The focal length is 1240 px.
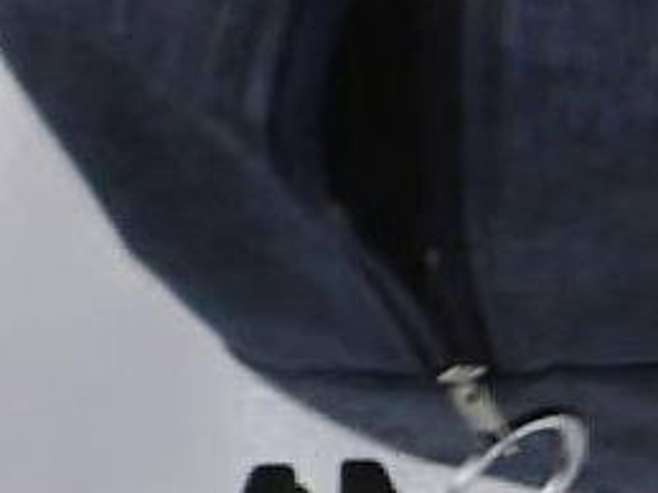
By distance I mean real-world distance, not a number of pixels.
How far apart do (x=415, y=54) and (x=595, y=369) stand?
0.067 m

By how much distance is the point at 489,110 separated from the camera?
13.2cm

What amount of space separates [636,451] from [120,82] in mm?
118

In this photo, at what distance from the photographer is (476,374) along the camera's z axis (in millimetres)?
188

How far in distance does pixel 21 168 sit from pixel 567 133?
25.9 cm

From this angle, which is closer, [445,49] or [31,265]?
[445,49]

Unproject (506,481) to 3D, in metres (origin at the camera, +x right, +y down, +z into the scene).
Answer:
(0.037, 0.049, 0.260)

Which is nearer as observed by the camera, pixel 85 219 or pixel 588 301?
pixel 588 301

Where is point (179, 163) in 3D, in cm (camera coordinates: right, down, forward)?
(-1.8, -1.0, 14.8)

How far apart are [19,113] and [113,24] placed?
0.819 ft

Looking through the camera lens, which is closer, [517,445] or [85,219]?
[517,445]

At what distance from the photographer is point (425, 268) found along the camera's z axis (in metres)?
0.159

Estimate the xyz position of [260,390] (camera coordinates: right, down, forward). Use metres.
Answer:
(-0.017, 0.036, 0.306)

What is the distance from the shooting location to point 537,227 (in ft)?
0.472

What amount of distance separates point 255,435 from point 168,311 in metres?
0.045

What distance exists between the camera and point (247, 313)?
18.0 centimetres

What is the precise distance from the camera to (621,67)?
0.407 ft

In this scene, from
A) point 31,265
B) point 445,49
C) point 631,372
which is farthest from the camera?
point 31,265

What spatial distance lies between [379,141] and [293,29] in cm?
2.2

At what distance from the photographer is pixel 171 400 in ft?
1.028

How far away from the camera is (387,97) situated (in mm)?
140

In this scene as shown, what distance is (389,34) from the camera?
0.442ft

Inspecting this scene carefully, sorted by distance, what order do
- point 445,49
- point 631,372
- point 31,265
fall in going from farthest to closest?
point 31,265 → point 631,372 → point 445,49
